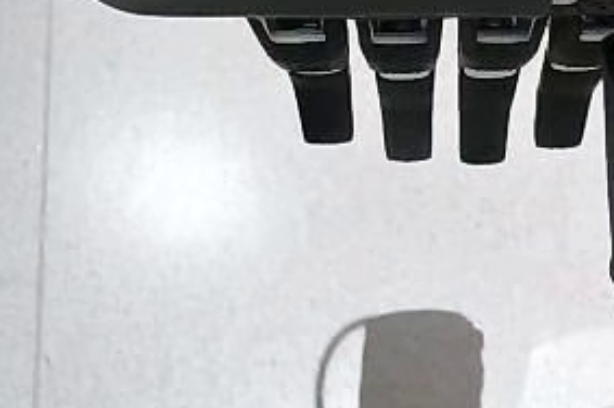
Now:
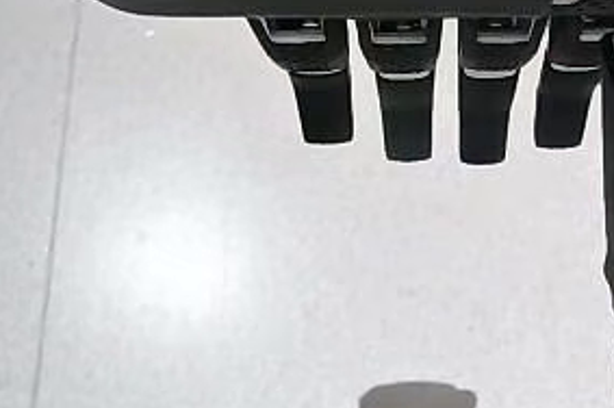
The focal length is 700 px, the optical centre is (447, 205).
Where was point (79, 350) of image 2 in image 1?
[81, 248]
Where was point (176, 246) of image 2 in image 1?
[174, 143]
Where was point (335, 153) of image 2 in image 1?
hidden
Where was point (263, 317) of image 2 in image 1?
[267, 214]
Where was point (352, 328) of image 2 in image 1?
[358, 224]
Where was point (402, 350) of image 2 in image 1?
[409, 245]
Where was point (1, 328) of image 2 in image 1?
[0, 227]
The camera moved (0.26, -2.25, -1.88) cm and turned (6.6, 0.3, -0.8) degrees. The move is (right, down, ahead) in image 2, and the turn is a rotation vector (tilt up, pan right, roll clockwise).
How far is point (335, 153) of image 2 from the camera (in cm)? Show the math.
Match in image 1: hidden, so can't triangulate
Depth: about 67.5 cm
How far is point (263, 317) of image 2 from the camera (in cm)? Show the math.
Match in image 1: (267, 214)
Lens distortion: small
Corrected for the turn = (267, 214) rotated by (-6.6, -0.3, 0.8) degrees = (261, 293)
Disparity in y = 293 - 317 = -24 px
Pixels from centre = 293 - 205 = 88 px
Depth = (focal length * move down - pixels from centre * move ahead) / disparity = (700 * (-2.25) - 88 * (-1.88)) / (-24) = (-1575 - (-165.44)) / (-24) = -1409.56 / (-24) = 58.7 cm
